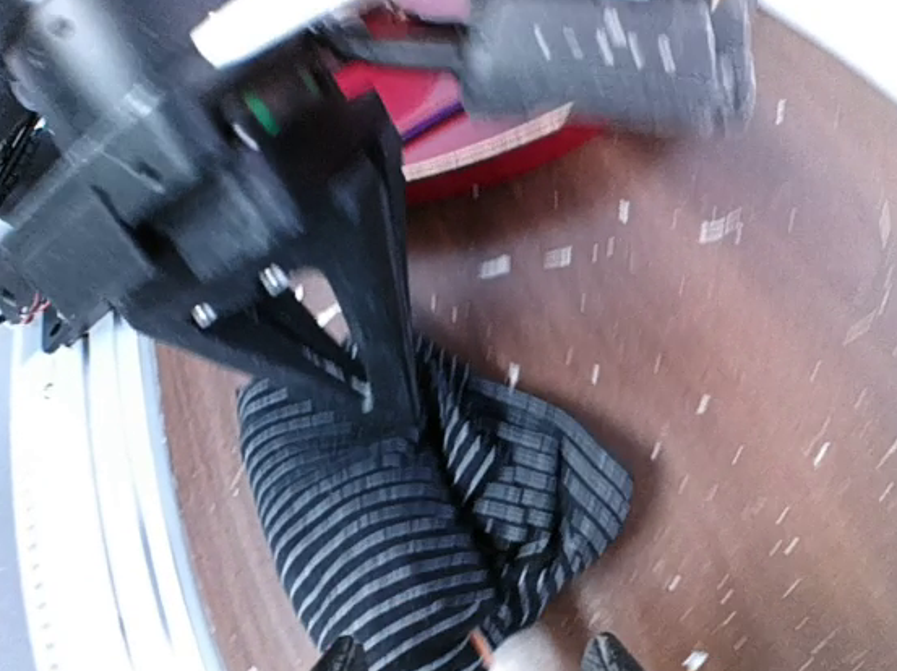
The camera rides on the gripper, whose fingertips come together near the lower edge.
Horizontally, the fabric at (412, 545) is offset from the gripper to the left.
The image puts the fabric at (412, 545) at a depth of 13 centimetres.
